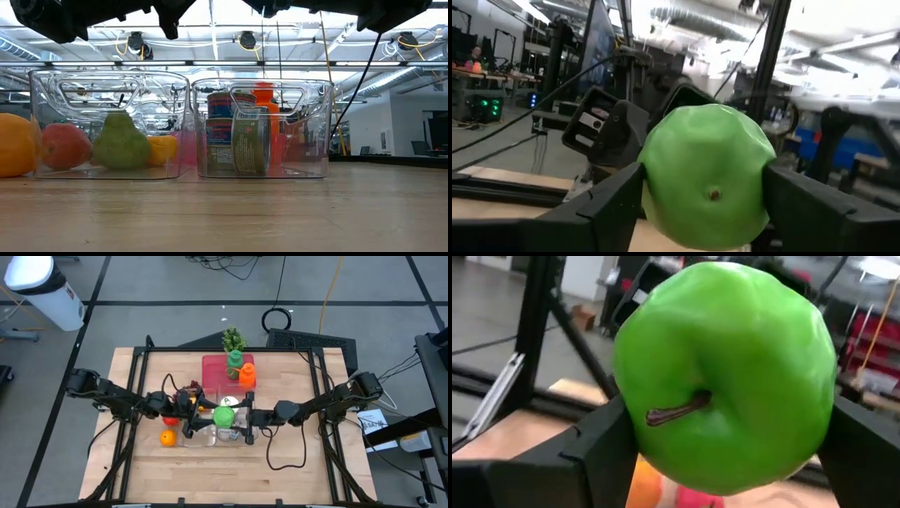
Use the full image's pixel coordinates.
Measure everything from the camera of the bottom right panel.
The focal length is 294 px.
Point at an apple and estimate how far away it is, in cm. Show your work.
Position in the image: (726, 390)
Edges: (626, 406), (832, 343)
Size in pixels = √((832 − 626)² + (406 − 343)²) = 215 px
Actual size ≈ 6.3 cm
Depth = focal length × actual size ÷ size in pixels = 294 × 6.3 ÷ 215 = 8.6 cm
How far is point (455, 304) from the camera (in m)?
3.458
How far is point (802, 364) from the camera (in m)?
0.077
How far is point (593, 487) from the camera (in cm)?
6.4
